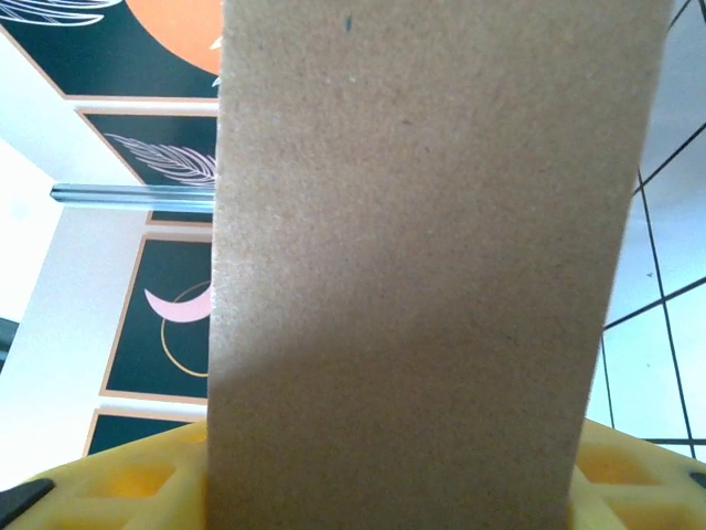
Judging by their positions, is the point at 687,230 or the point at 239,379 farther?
the point at 687,230

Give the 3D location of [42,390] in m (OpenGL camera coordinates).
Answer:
(-0.571, -0.222, -0.793)

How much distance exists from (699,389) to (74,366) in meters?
0.923

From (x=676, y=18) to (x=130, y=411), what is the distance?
0.908m

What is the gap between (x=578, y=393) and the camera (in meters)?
0.057

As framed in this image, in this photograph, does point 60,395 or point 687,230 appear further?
point 60,395

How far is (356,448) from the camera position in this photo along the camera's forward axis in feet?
0.201

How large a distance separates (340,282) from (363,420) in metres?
0.020

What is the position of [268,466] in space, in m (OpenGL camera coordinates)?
(-0.012, -0.029, -0.063)

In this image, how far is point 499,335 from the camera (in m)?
0.057

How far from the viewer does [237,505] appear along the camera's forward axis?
0.209 ft

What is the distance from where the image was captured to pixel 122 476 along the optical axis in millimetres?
65

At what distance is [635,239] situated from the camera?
367 mm

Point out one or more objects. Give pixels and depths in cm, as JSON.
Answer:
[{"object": "cardboard panel", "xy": [430, 265], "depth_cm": 5.6}]

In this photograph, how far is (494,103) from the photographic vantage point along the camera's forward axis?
53mm

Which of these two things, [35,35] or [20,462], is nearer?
[35,35]

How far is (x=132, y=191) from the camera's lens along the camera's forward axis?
0.915m
